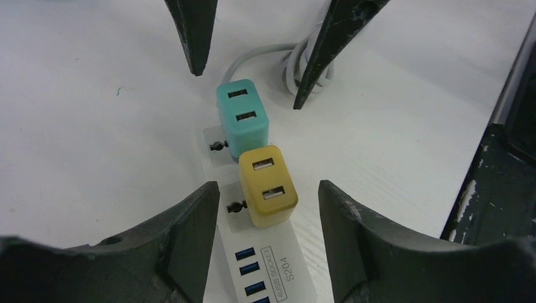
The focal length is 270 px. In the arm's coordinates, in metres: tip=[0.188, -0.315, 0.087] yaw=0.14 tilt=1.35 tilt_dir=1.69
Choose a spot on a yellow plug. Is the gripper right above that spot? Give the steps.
Yellow plug: at (270, 195)
Spot straight below the gripper: (268, 187)
Offset right in the image ≈ 0.001 m
Offset up in the image ≈ -0.004 m
Image right, in the arm's axes = (cos(yaw), sin(yaw)) = (cos(0.14), sin(0.14)) = (0.990, 0.140)
Image up, in the arm's axes = (-sin(yaw), cos(yaw)) = (-0.140, 0.990)
Move = offset right × image right + offset up × image up = 0.001 × (0.990, 0.140) + (-0.004) × (-0.140, 0.990) = (0.002, -0.004) m
New position = tip + move = (0.188, -0.315) + (0.002, -0.004) = (0.190, -0.319) m
Distance to move = √(0.002² + (-0.004)²) = 0.004 m
Lined up (within 0.02 m)? 0.004 < 0.02, so yes
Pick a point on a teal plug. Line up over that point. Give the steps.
Teal plug: at (243, 113)
Spot straight below the gripper: (268, 187)
Offset right in the image ≈ -0.016 m
Offset up in the image ≈ 0.047 m
Image right, in the arm's axes = (cos(yaw), sin(yaw)) = (cos(0.14), sin(0.14)) = (0.990, 0.140)
Image up, in the arm's axes = (-sin(yaw), cos(yaw)) = (-0.140, 0.990)
Move = offset right × image right + offset up × image up = -0.016 × (0.990, 0.140) + 0.047 × (-0.140, 0.990) = (-0.022, 0.044) m
New position = tip + move = (0.188, -0.315) + (-0.022, 0.044) = (0.166, -0.271) m
Distance to move = √((-0.022)² + 0.044²) = 0.049 m
Lined up to begin with (within 0.02 m)? 0.049 ≥ 0.02, so no
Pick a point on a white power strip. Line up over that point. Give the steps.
White power strip: at (263, 252)
Spot straight below the gripper: (268, 187)
Offset right in the image ≈ -0.001 m
Offset up in the image ≈ -0.029 m
Image right, in the arm's axes = (cos(yaw), sin(yaw)) = (cos(0.14), sin(0.14)) = (0.990, 0.140)
Image up, in the arm's axes = (-sin(yaw), cos(yaw)) = (-0.140, 0.990)
Move = offset right × image right + offset up × image up = -0.001 × (0.990, 0.140) + (-0.029) × (-0.140, 0.990) = (0.003, -0.029) m
New position = tip + move = (0.188, -0.315) + (0.003, -0.029) = (0.191, -0.344) m
Distance to move = √(0.003² + (-0.029)²) = 0.029 m
Lined up to begin with (within 0.02 m)? 0.029 ≥ 0.02, so no
